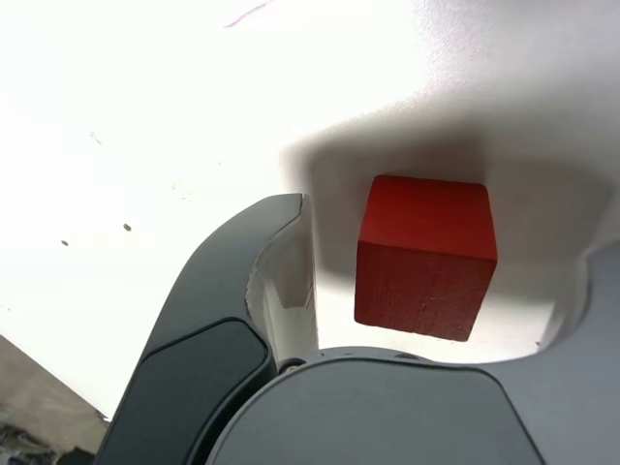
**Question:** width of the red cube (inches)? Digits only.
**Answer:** 1.5

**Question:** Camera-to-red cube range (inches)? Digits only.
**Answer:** 4.3

